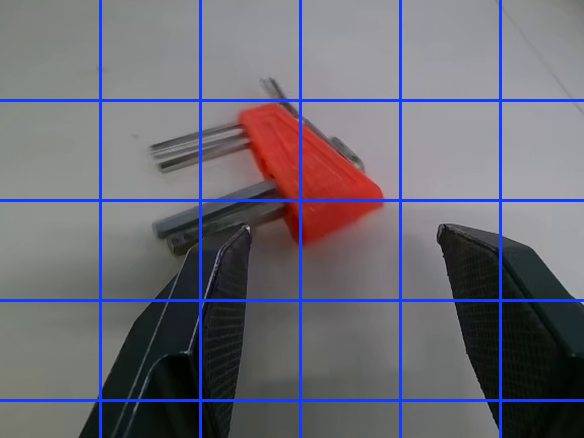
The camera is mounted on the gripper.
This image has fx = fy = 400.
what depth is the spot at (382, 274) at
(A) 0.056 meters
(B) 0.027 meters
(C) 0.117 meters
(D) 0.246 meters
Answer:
C
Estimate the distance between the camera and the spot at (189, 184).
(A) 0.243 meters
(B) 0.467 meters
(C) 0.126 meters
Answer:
C
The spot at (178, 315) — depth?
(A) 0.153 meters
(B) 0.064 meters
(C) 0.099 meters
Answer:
B
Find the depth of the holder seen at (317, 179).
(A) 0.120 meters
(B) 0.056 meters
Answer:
A
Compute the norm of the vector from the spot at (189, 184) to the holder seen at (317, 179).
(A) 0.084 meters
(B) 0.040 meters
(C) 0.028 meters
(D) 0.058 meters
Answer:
B
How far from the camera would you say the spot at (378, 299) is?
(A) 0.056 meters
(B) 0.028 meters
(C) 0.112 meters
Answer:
C
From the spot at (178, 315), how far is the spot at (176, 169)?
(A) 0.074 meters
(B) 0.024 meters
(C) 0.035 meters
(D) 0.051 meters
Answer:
A
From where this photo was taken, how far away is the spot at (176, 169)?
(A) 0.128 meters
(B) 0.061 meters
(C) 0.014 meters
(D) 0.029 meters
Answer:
A
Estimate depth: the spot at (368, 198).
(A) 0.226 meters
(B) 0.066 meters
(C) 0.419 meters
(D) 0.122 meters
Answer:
D
